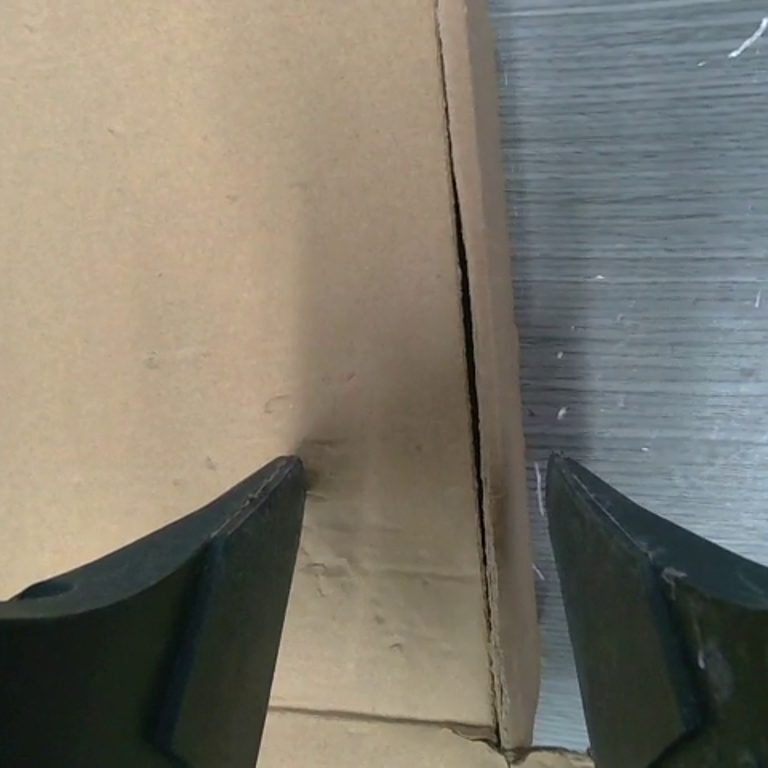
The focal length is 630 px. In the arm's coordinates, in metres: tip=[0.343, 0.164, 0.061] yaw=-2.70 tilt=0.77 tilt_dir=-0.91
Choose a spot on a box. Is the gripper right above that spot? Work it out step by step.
Box: at (218, 239)
Where the gripper would land: (425, 460)
Gap right in the picture ≈ -0.054 m
Gap up in the picture ≈ 0.054 m
Picture right, in the arm's axes = (cos(yaw), sin(yaw)) = (cos(-2.70), sin(-2.70)) = (-0.904, -0.427)
Picture up, in the arm's axes = (-sin(yaw), cos(yaw)) = (0.427, -0.904)
Move = gap right * picture right + gap up * picture up = -0.054 * (-0.904, -0.427) + 0.054 * (0.427, -0.904) = (0.072, -0.026) m
New position = tip + move = (0.343, 0.164) + (0.072, -0.026) = (0.415, 0.138) m
Distance to move = sqrt(0.072^2 + (-0.026)^2) = 0.077 m
Lined up (within 0.02 m)? 0.077 >= 0.02, so no
